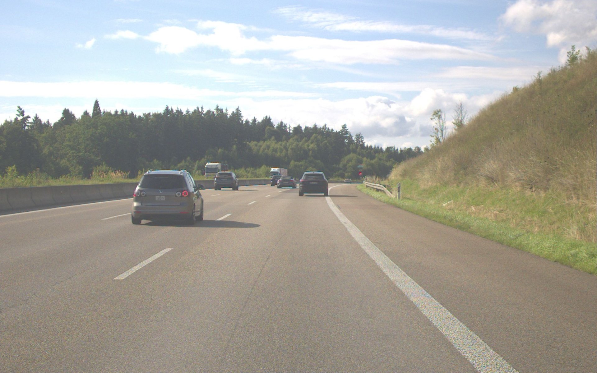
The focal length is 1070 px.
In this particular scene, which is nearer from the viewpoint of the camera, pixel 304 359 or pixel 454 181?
pixel 304 359

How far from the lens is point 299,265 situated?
17.3 metres

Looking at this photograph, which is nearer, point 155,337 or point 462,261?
point 155,337

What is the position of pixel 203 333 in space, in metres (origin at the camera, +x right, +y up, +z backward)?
(-0.89, -1.42, -10.13)

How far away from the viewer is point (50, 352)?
8.93m

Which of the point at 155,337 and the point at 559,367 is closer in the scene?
the point at 559,367

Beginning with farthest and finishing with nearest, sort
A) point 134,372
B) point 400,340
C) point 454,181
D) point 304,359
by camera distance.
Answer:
point 454,181, point 400,340, point 304,359, point 134,372

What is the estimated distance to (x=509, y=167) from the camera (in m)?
44.3

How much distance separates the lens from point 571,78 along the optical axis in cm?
7182

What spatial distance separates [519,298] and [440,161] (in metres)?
61.1

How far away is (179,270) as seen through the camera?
1628 centimetres

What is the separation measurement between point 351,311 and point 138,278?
4485mm

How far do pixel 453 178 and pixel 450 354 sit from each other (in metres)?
56.2

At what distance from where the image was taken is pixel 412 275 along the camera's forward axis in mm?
15602

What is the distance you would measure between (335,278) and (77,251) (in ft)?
21.4

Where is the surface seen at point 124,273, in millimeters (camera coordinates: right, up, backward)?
(-2523, -1329, -15609)

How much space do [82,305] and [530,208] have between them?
25.1 meters

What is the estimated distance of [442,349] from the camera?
364 inches

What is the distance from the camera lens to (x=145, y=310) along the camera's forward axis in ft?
38.1

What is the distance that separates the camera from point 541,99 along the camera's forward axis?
77.9 m

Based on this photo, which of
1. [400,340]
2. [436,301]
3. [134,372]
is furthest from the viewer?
[436,301]

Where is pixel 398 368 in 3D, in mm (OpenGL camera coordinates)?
(791, -1438, -8301)

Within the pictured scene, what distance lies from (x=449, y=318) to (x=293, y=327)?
1.82m
